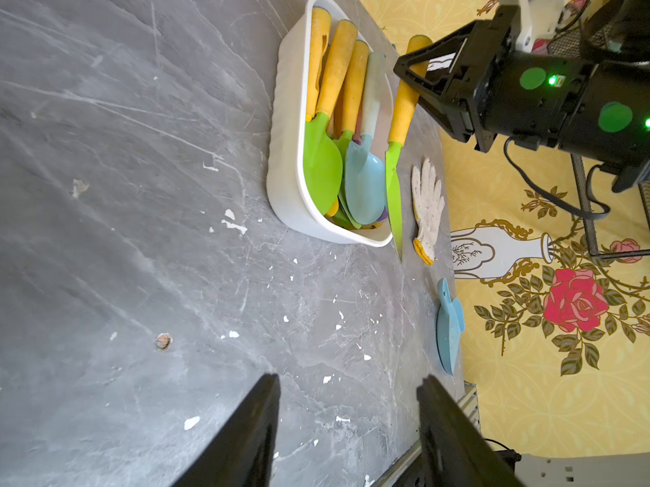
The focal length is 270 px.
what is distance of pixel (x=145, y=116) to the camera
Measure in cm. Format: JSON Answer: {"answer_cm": 20.5}
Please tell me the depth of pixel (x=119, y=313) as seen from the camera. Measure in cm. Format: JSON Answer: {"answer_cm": 18.1}
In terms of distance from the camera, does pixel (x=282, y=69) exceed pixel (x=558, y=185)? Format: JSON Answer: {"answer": false}
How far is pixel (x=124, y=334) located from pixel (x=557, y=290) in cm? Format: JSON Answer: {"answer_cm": 75.9}
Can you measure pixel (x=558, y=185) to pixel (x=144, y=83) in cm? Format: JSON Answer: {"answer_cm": 77.7}
